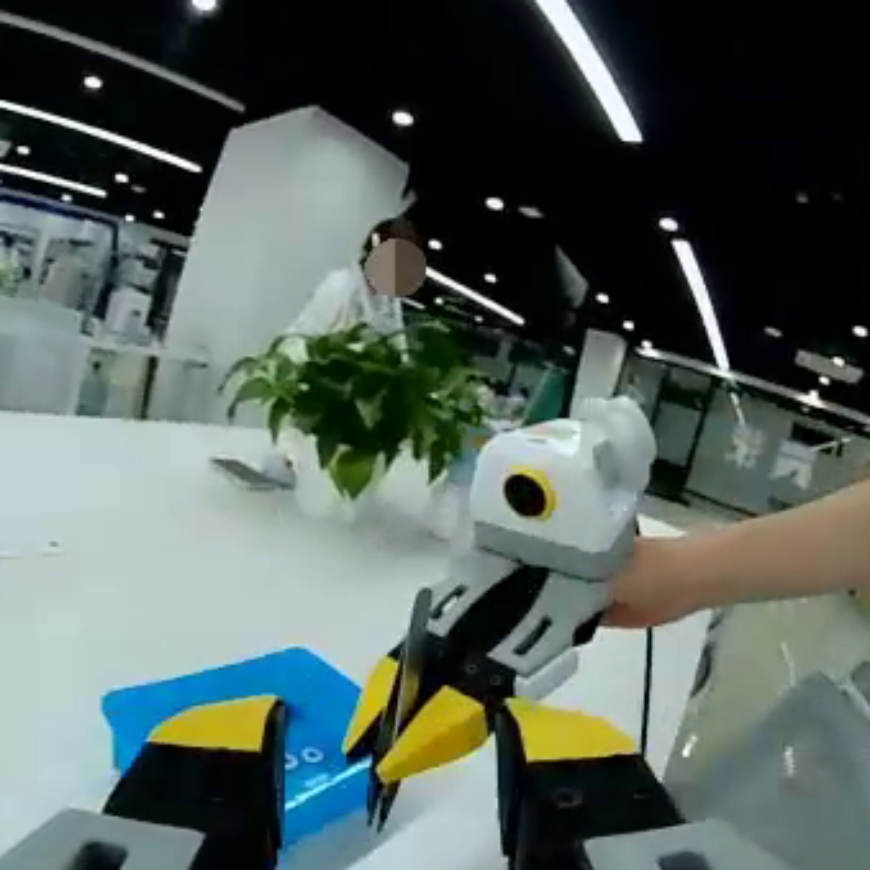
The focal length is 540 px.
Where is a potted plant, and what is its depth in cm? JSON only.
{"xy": [363, 401], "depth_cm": 73.4}
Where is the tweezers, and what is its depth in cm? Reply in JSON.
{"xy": [381, 791], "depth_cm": 19.5}
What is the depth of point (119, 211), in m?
4.32
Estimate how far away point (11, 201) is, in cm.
349.8
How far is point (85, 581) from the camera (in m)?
0.45
